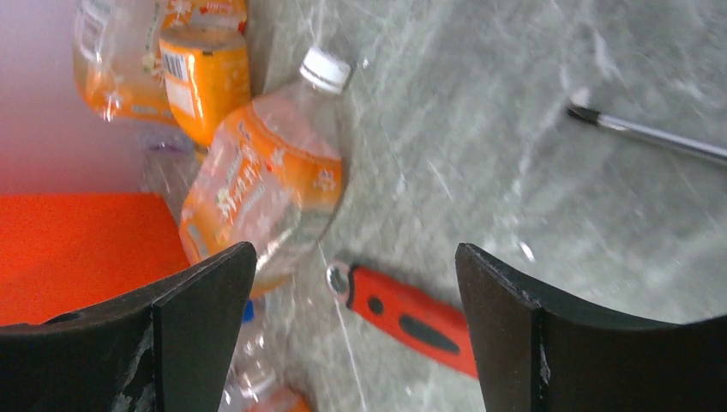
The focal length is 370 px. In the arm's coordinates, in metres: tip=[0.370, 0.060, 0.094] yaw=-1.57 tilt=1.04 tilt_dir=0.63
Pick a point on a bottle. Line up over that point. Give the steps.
Bottle: pixel (266, 192)
Where the gripper would land: (464, 227)
Offset right in the picture ≈ -0.125 m
Offset up in the picture ≈ 0.016 m
Picture right, in the arm's axes = (cos(yaw), sin(yaw)) = (cos(-1.57), sin(-1.57)) = (0.001, -1.000)
Picture up, in the arm's axes = (-sin(yaw), cos(yaw)) = (1.000, 0.001)
Move = offset right * picture right + offset up * picture up = -0.125 * (0.001, -1.000) + 0.016 * (1.000, 0.001) = (0.016, 0.125) m
Target = tip + move = (0.370, 0.060) + (0.016, 0.125) = (0.386, 0.185) m
Length of the move = sqrt(0.016^2 + 0.125^2) = 0.126 m
Lined up to begin with (within 0.02 m)? 0.126 >= 0.02, so no
